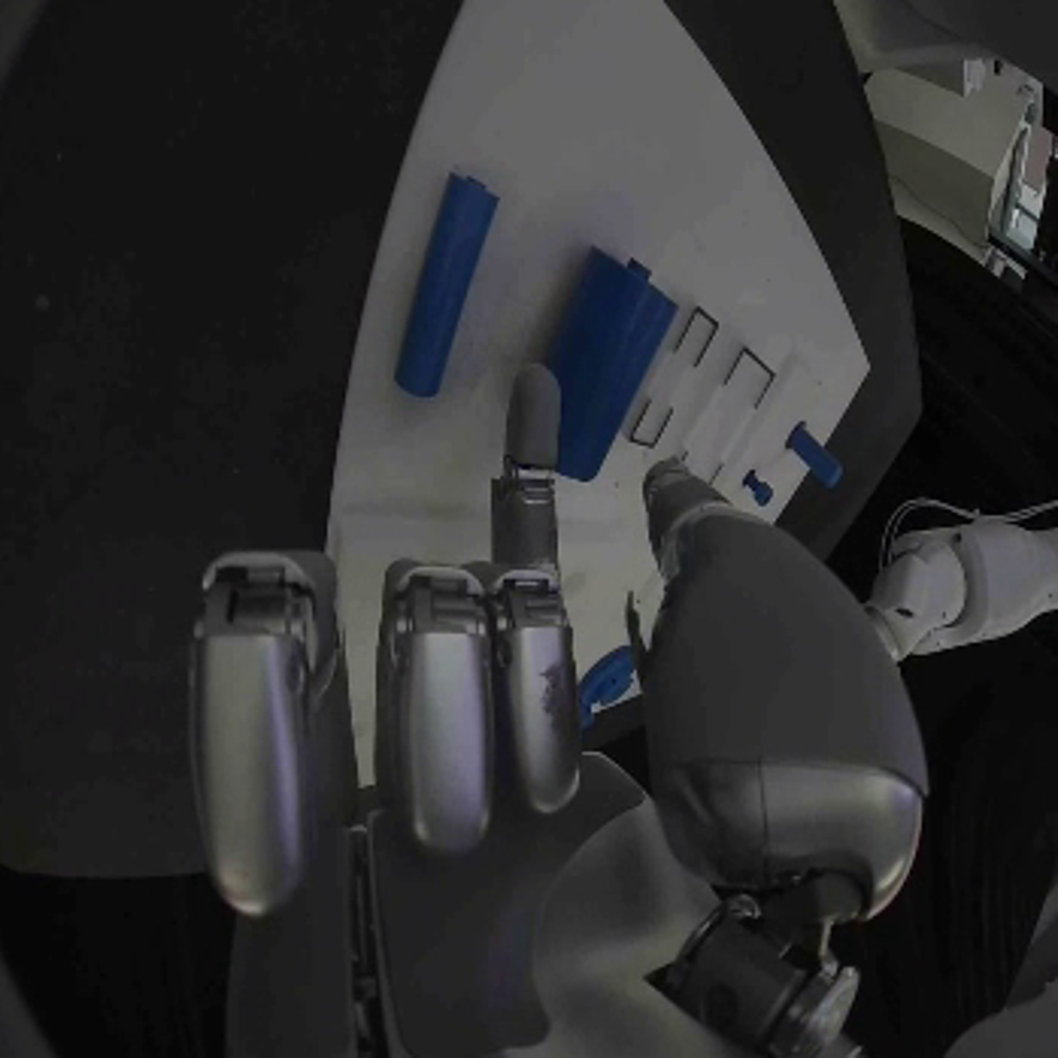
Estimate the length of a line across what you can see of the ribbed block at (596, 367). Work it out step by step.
Real size ≈ 3.1 cm
Opposite edges: (550, 344), (637, 387)
Apparent size = √((637 − 550)² + (387 − 344)²) = 97 px
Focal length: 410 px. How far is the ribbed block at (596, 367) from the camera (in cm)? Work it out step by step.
Depth = focal length × real size ÷ apparent size = 410 × 3.1 ÷ 97 = 13.1 cm
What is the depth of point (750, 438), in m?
0.252
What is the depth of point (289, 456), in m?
0.112
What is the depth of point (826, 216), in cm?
18.3
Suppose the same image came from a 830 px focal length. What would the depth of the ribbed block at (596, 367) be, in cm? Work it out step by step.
Depth = focal length × real size ÷ apparent size = 830 × 3.1 ÷ 97 = 26.5 cm
